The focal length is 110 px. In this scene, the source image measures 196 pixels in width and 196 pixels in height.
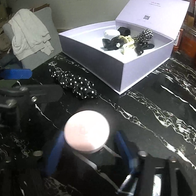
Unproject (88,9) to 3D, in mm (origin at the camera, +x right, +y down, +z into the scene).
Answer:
(-50, -619, 574)

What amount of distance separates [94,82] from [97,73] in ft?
0.064

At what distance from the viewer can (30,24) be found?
1.891 ft

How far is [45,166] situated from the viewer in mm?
62

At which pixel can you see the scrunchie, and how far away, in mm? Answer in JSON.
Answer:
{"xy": [76, 85], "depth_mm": 161}

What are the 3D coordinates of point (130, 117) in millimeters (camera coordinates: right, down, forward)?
(46, 27, 148)

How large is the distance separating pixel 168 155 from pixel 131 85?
0.129m

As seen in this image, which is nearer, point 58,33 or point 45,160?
point 45,160

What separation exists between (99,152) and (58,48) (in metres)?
0.914

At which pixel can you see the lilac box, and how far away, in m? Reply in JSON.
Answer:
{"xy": [140, 73], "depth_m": 0.180}

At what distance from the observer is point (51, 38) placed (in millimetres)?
757

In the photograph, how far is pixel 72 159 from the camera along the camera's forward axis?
11.4cm

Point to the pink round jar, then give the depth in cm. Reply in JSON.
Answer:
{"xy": [87, 131], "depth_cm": 11.0}

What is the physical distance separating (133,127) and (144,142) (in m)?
0.026

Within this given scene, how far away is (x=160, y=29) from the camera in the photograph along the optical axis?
232 millimetres

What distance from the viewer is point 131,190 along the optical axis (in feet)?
0.282

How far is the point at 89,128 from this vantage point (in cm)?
11.3

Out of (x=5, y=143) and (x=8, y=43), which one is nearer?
(x=5, y=143)

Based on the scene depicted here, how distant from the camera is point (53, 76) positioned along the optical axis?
185 mm

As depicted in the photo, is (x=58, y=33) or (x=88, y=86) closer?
(x=88, y=86)
